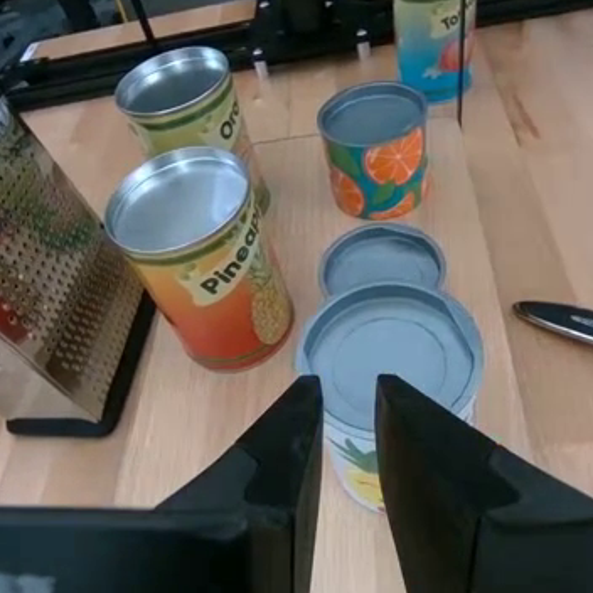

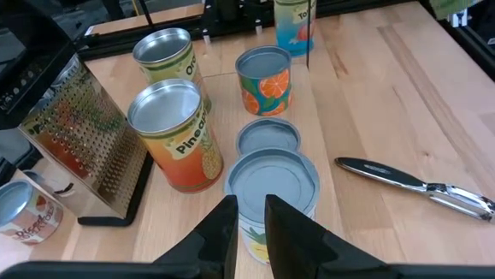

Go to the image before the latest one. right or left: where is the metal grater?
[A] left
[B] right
[A] left
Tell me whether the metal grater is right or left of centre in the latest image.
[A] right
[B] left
[B] left
